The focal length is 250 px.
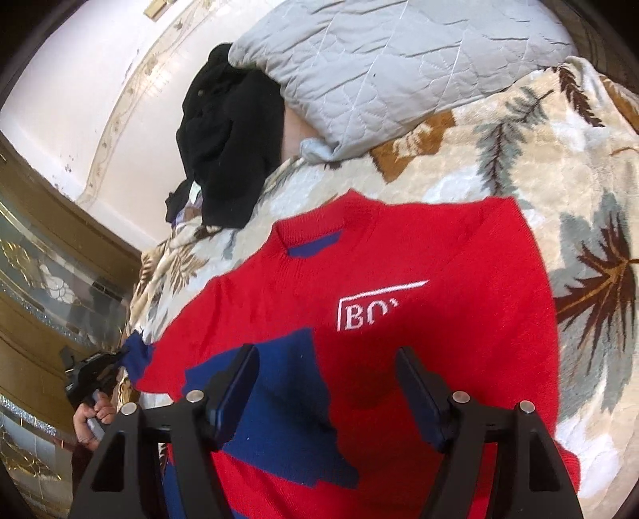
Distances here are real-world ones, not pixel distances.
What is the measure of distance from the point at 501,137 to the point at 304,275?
255 millimetres

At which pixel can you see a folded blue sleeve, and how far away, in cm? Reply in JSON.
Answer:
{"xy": [280, 399], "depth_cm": 16.6}

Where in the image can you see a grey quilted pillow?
[399,64]

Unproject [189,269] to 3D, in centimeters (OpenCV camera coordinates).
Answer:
(-27.7, -2.5, 45.0)

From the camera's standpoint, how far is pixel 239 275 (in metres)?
0.31

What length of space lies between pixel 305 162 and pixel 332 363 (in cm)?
35.2

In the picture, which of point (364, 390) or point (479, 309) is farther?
point (364, 390)

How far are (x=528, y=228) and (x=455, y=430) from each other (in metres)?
0.14

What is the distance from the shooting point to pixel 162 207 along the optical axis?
0.92 meters

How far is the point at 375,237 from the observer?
0.21m

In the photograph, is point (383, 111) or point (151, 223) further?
point (151, 223)

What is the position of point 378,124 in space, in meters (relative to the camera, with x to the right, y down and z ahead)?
(0.066, -0.190, 0.248)

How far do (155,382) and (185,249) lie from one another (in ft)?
1.04

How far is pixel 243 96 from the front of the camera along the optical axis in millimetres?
363

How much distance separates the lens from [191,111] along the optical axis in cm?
48.3

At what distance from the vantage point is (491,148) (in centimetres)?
17.7

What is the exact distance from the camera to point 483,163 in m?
0.18

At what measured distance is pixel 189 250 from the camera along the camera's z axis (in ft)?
1.63

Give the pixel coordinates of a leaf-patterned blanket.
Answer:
(519, 152)

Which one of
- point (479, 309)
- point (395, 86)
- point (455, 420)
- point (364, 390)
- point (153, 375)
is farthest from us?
point (153, 375)

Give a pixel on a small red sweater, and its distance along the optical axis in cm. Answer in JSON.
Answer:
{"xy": [419, 339], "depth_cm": 14.5}
